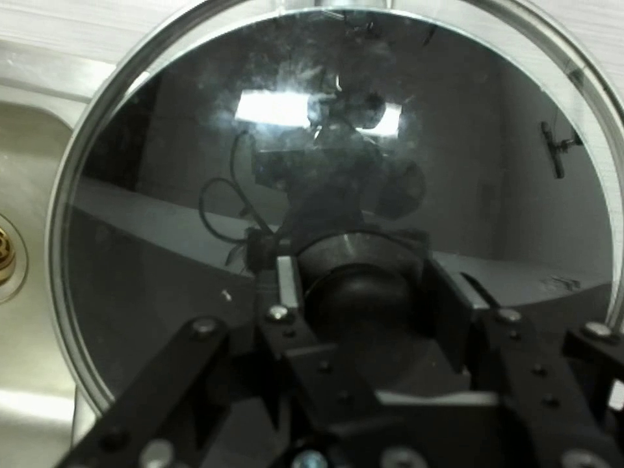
Input: More than 10 inches between the camera and the lid near 369,182?
Output: No
Input: Less than 5 inches between the lens and pixel 407,411?
Output: Yes
Input: Pixel 313,396 is how far from the camera? I need it in inches. No need to be exact.
Output: 4 inches
Input: Which has the larger distance to the camera, pixel 19,420 or pixel 371,371?
Output: Pixel 19,420
